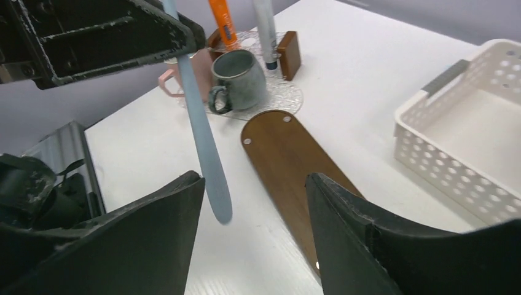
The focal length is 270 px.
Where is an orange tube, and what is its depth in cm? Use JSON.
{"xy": [225, 32], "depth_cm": 53.5}
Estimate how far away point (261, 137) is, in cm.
43.3
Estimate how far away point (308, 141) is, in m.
0.40
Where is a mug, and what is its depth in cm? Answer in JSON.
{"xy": [238, 72], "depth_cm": 48.7}
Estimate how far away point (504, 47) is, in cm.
35.6
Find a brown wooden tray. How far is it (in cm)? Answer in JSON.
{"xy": [286, 155], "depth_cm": 40.0}
